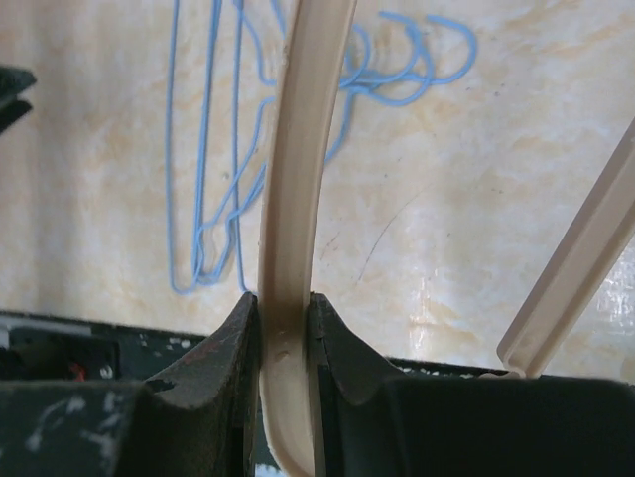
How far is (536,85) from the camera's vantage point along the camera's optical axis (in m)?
0.327

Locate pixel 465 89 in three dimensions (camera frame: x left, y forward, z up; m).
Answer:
(-0.118, 0.345, 0.118)

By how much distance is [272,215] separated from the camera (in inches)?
4.63

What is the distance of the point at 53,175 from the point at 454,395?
2.011ft

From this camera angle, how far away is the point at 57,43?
1.703ft

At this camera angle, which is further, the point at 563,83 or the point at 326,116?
the point at 563,83

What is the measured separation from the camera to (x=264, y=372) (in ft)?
0.428

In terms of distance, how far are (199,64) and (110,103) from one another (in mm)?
131

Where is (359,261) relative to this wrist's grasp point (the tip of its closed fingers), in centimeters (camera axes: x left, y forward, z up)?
(-4.7, 23.4, 0.1)

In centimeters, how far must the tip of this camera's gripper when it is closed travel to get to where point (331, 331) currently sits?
4.6

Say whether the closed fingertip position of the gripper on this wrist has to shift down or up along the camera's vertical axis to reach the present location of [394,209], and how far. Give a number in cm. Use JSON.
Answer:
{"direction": "up", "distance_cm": 4.6}

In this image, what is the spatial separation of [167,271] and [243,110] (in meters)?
0.192

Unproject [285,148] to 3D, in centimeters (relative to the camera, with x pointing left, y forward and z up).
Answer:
(0.9, 11.3, 2.4)

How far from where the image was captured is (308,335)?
115 millimetres

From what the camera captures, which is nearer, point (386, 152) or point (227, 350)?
point (227, 350)

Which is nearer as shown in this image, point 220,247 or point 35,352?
point 220,247

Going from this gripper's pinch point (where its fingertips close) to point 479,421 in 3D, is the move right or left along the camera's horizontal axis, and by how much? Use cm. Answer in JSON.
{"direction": "right", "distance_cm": 2.2}

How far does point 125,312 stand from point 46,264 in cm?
14.8

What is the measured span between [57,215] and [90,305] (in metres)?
0.125

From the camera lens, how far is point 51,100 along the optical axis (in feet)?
1.729

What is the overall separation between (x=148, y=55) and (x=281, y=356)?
0.447 meters

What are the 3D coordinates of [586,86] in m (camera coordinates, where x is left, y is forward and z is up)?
(-0.194, 0.315, 0.109)

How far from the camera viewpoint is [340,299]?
0.390m

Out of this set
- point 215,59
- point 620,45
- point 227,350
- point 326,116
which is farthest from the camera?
point 215,59

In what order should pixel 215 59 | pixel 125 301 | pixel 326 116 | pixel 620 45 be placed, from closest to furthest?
pixel 326 116 < pixel 620 45 < pixel 215 59 < pixel 125 301

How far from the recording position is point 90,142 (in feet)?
1.650

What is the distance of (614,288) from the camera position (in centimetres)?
31.3
